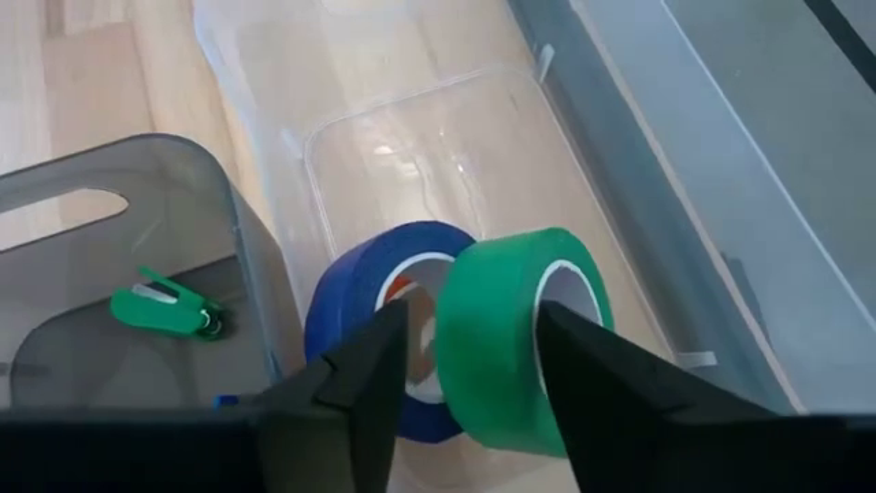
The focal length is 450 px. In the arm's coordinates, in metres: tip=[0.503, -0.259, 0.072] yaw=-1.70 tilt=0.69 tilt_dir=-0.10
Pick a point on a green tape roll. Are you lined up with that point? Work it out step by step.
Green tape roll: pixel (509, 343)
Where the gripper would land if it went straight down: (478, 322)
Gap right in the image ≈ 0.007 m
Gap up in the image ≈ -0.005 m
Image right, in the arm's axes = (cos(yaw), sin(yaw)) = (cos(-1.70), sin(-1.70)) = (-0.129, -0.992)
Image up, in the arm's axes = (-sin(yaw), cos(yaw)) = (0.992, -0.129)
Move = gap right × image right + gap up × image up = 0.007 × (-0.129, -0.992) + (-0.005) × (0.992, -0.129) = (-0.006, -0.006) m
Goal = tip + move = (0.503, -0.259) + (-0.006, -0.006) = (0.497, -0.265) m
Distance to move = √((-0.006)² + (-0.006)²) = 0.008 m
Lined up (within 0.02 m)? 0.008 < 0.02, so yes
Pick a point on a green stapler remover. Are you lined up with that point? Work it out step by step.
Green stapler remover: pixel (169, 304)
Where the gripper would land if it went straight down: (478, 322)
Gap right in the image ≈ -0.115 m
Gap up in the image ≈ 0.016 m
Image right, in the arm's axes = (cos(yaw), sin(yaw)) = (cos(-1.70), sin(-1.70)) = (-0.129, -0.992)
Image up, in the arm's axes = (-sin(yaw), cos(yaw)) = (0.992, -0.129)
Move = gap right × image right + gap up × image up = -0.115 × (-0.129, -0.992) + 0.016 × (0.992, -0.129) = (0.031, 0.112) m
Goal = tip + move = (0.503, -0.259) + (0.031, 0.112) = (0.534, -0.147) m
Distance to move = √(0.031² + 0.112²) = 0.116 m
Lined up (within 0.02 m)? 0.116 ≥ 0.02, so no
